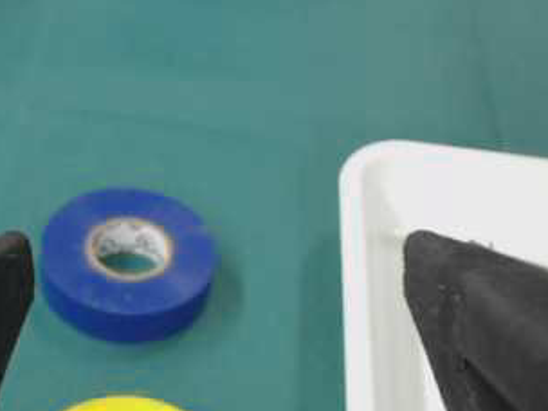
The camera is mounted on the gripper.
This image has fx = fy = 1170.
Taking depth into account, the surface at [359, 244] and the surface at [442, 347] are 13 inches apart.
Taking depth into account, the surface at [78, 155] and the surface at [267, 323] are 5 inches apart.
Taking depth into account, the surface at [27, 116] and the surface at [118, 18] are 4 inches apart.
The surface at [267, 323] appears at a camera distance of 19 inches.
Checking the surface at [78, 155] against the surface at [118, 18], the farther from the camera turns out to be the surface at [118, 18].
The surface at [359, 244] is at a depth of 18 inches.
